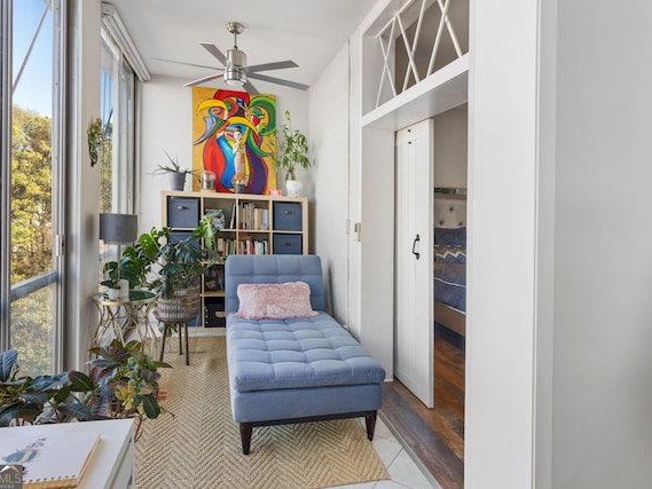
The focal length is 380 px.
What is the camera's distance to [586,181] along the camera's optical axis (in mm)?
1211

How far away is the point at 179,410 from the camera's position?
2414 mm

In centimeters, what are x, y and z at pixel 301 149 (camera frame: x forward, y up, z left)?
(445, 112, 29)

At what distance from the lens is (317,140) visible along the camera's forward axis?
4190mm

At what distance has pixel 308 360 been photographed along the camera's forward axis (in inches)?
87.5

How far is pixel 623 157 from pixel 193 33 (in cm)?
320

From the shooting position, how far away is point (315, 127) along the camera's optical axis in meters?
4.28

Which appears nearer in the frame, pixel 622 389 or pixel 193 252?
pixel 622 389

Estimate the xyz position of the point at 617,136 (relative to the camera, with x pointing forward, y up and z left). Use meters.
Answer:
(1.25, 0.35, -0.94)

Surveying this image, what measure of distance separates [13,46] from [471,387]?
2335 mm

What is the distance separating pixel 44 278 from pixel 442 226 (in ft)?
12.8

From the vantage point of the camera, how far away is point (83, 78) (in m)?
2.22

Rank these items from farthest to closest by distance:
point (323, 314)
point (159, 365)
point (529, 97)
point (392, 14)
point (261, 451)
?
point (323, 314) > point (392, 14) > point (261, 451) > point (159, 365) > point (529, 97)

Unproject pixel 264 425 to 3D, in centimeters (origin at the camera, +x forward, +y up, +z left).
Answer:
(201, -96, 33)

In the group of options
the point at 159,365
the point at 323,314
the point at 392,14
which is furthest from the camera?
the point at 323,314

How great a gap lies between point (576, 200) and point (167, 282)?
2.77 m

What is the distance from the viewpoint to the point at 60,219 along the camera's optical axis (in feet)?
6.99

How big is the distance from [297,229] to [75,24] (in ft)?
8.50

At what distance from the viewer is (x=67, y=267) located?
2.21 m

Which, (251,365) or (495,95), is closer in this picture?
(495,95)

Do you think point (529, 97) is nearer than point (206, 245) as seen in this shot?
Yes

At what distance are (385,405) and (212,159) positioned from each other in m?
3.19

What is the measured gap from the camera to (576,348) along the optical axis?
4.02 ft
